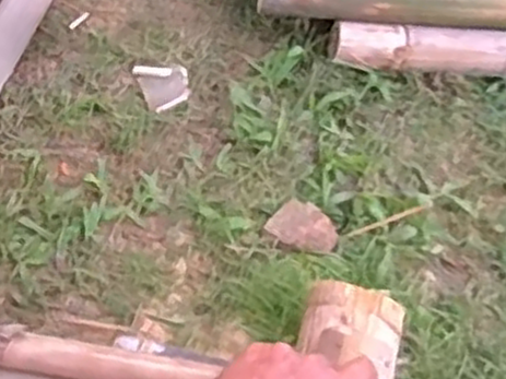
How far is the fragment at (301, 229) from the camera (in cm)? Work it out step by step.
Edge pixels: (278, 208), (331, 252)
True size ≈ 8.3 cm
Apparent size = sqrt((331 - 278)^2 + (252 - 208)^2) = 69 px
Focal length ≈ 810 px
Distance from the camera = focal length * true size / apparent size = 810 * 8.3 / 69 = 97.4 cm
